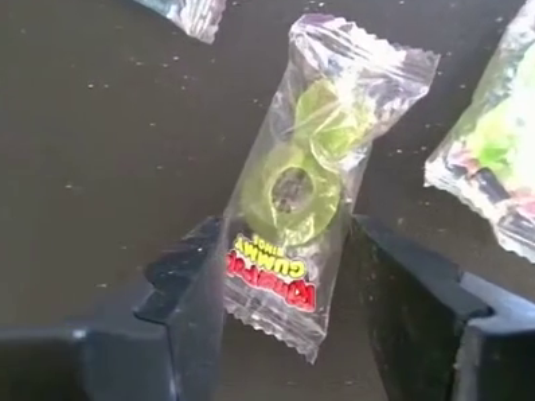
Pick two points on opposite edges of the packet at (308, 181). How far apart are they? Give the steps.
Actual span ≈ 7.7 cm
Opposite edges: (249, 323), (369, 35)
Span in pixels = √((369 - 249)² + (323 - 35)²) = 312 px
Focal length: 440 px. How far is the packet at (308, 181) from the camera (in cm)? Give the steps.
Depth = focal length × actual span / span in pixels = 440 × 7.7 / 312 = 10.9 cm
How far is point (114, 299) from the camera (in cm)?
6.4
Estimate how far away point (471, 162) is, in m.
0.106
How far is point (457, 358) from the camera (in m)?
0.061
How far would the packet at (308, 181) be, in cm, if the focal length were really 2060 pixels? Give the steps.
Depth = focal length × actual span / span in pixels = 2060 × 7.7 / 312 = 50.8 cm
